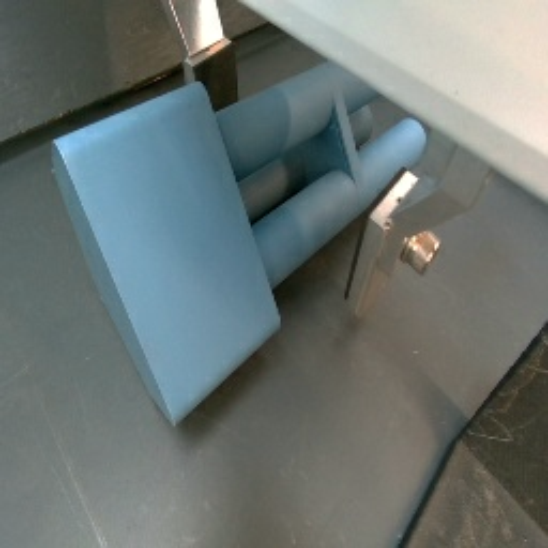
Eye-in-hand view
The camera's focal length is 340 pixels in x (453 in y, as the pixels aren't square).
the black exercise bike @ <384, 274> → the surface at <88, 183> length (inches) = No black exercise bike in this image
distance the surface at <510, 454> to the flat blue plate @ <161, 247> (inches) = 4.7
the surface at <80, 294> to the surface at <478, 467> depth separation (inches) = 1.0
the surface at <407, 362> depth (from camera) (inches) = 5.3
